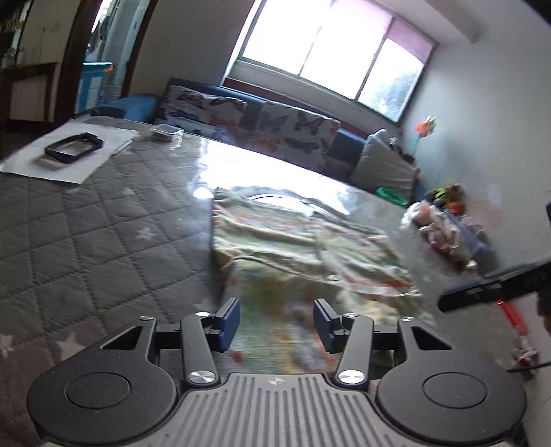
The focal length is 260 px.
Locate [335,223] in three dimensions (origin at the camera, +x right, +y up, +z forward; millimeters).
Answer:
(110, 36, 474)

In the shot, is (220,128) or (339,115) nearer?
(220,128)

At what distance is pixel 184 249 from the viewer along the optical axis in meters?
0.27

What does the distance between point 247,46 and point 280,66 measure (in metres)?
0.43

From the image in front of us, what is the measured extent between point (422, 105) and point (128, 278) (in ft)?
10.58

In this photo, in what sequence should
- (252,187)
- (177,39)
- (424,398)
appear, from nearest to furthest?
(424,398) < (252,187) < (177,39)

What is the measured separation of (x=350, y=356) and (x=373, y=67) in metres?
3.20

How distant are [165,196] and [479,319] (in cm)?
63.2

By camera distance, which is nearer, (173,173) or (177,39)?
(173,173)

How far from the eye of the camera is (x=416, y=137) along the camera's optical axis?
7.802 feet

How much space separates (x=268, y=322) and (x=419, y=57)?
3.45 metres

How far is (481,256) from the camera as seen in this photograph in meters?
1.36

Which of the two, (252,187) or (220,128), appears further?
(220,128)

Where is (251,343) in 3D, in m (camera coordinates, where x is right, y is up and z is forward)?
(-0.020, -0.080, 0.190)

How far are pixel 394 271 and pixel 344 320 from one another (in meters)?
0.33

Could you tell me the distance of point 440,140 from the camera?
2024 millimetres

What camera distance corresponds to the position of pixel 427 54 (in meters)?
2.08

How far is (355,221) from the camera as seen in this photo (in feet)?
1.71

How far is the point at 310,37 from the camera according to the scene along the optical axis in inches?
81.97

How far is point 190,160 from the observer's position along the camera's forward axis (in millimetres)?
471

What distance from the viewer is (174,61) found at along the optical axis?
152.0 cm

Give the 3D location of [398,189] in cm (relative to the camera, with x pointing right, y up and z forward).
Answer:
(103.5, 45.0, 198.2)

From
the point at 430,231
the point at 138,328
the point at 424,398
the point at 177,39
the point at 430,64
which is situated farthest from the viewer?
the point at 430,64
